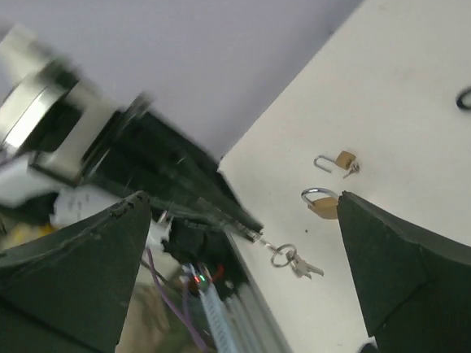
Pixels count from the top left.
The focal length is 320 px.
Question: Should a hand pushing the key located at (x=301, y=268) toward the gripper rest on its left side, camera's view?
Answer: no

Question: If the gripper shifted slightly right, as seen from its camera, would its distance to the key located at (x=301, y=268) become smaller or larger?
Answer: smaller

